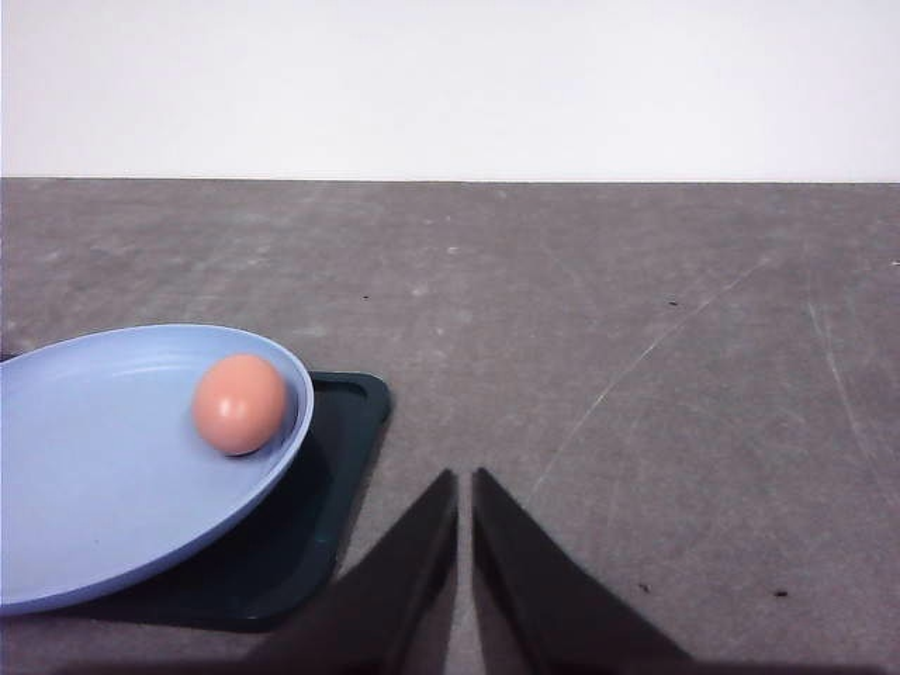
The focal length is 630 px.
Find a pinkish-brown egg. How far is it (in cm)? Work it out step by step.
Location: (239, 397)
Edges: (205, 438), (274, 368)
Apparent size = sqrt((274 - 205)^2 + (438 - 368)^2) = 98 px
True size ≈ 4.5 cm
Depth = focal length * true size / apparent size = 630 * 4.5 / 98 = 28.9 cm
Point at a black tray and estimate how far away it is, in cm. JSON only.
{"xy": [245, 582], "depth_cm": 25.5}
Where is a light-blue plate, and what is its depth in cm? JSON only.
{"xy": [114, 492], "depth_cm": 29.4}
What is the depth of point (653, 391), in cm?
36.6
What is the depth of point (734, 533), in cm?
27.7
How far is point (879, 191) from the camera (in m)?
0.66
